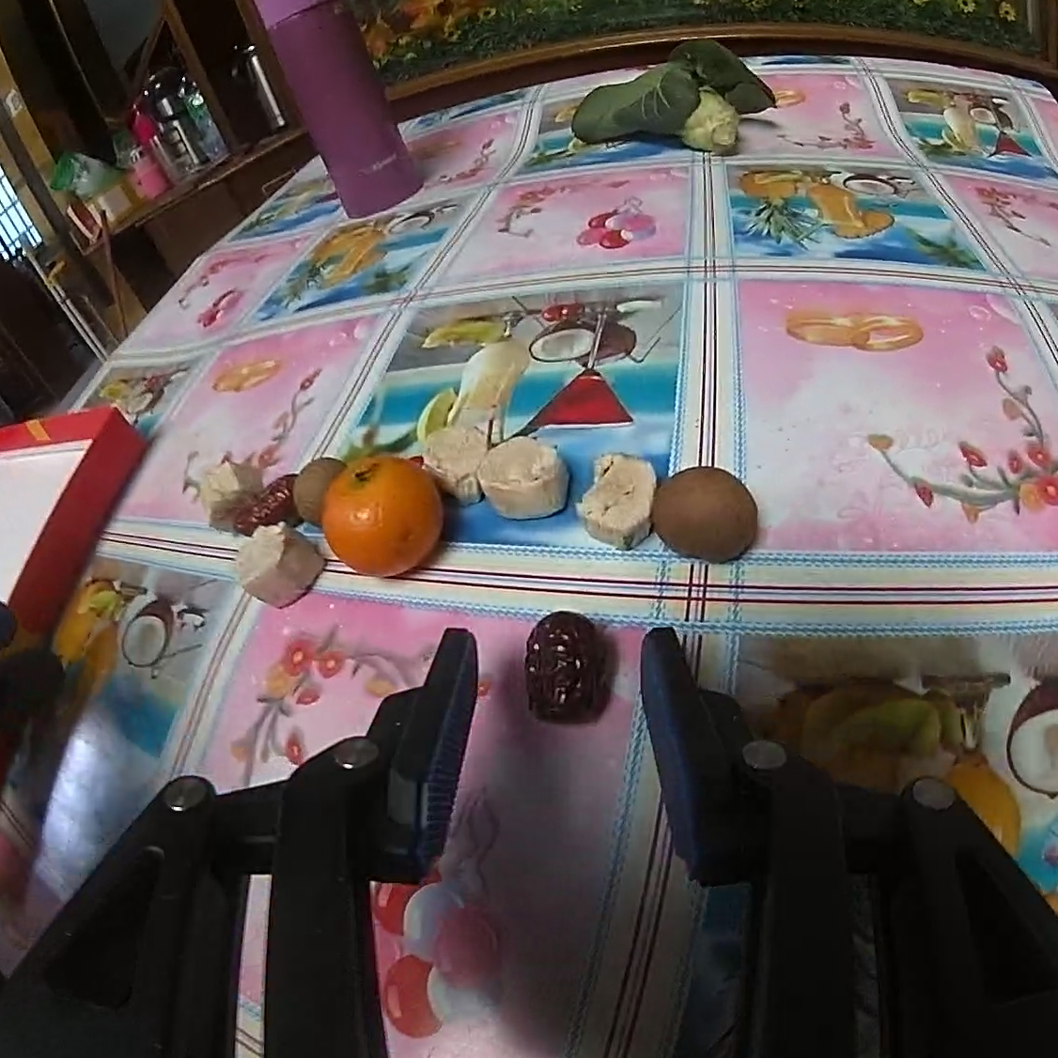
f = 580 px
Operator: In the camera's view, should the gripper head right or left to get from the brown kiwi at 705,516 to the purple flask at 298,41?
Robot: Left.
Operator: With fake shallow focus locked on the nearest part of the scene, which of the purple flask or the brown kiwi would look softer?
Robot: The purple flask.
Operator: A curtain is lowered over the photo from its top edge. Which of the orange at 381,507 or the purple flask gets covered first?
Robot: The purple flask.
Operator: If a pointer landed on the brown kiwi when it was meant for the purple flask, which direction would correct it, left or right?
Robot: Left.
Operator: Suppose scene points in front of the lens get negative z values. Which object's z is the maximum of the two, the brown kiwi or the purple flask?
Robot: The brown kiwi.
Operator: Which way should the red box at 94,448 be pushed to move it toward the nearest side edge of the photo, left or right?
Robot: Left.
